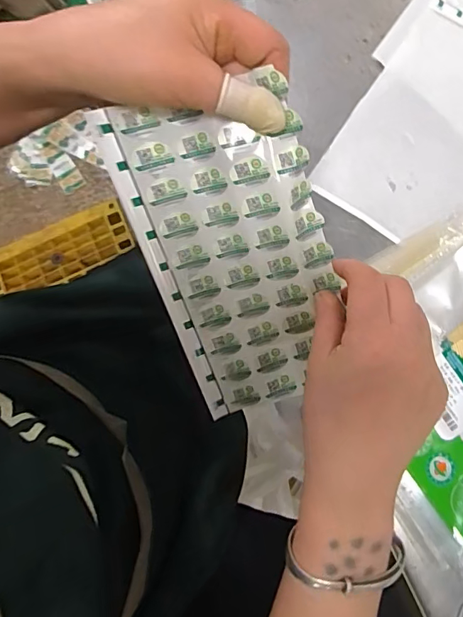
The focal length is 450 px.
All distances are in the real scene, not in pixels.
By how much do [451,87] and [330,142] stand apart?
0.422 ft

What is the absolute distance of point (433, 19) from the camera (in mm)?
389

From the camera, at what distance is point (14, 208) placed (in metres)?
1.461

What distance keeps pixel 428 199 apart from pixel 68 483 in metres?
0.346

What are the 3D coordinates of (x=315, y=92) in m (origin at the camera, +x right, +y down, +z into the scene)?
(0.088, -0.212, 0.420)

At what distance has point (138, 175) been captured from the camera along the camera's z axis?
0.930 ft

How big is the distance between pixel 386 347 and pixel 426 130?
27.1 centimetres

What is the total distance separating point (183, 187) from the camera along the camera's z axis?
28.6 cm

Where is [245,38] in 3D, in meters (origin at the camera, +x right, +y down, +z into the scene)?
(0.012, -0.140, 0.230)

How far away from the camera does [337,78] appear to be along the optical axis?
0.417 metres

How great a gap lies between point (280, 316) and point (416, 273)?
0.450 feet

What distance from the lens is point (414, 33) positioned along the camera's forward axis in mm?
391

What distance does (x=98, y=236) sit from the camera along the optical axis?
4.048 feet

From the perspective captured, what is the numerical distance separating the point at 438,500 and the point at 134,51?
0.357 meters

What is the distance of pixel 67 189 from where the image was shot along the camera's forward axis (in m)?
1.440

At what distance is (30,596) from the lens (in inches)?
10.53

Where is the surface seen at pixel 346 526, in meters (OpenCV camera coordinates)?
(0.063, 0.109, 0.230)

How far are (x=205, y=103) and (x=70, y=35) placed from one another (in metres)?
0.066
